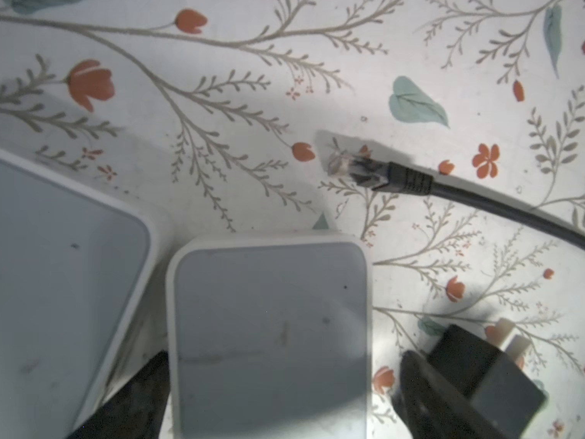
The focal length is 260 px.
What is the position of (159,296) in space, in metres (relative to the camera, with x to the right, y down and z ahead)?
(-0.052, 0.028, 0.098)

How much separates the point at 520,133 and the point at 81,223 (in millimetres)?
190

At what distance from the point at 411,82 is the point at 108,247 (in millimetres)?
133

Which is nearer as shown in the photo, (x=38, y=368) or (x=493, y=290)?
(x=38, y=368)

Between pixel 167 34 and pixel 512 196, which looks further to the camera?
pixel 512 196

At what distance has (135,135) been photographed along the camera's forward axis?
0.308 feet

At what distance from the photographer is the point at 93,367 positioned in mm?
76

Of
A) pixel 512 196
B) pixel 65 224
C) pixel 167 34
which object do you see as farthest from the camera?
pixel 512 196

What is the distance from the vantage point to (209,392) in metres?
0.076

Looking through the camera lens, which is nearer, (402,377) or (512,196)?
(402,377)

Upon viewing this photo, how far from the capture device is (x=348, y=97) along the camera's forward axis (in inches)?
4.39

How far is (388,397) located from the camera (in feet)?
0.407

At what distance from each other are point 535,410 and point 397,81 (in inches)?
5.62

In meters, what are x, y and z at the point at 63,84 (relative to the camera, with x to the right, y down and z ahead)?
(-0.080, -0.044, 0.088)

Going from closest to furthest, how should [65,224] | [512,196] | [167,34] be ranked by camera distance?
[65,224] < [167,34] < [512,196]

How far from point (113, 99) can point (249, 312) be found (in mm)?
85

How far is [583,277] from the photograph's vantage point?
148 millimetres

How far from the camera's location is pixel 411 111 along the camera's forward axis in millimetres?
119

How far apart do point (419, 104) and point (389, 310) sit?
0.089m

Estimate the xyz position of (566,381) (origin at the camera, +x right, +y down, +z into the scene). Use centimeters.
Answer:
(15.3, 8.5, 14.9)

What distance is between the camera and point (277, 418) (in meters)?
0.080

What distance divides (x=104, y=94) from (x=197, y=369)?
93 mm

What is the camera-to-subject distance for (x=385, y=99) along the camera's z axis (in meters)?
0.115
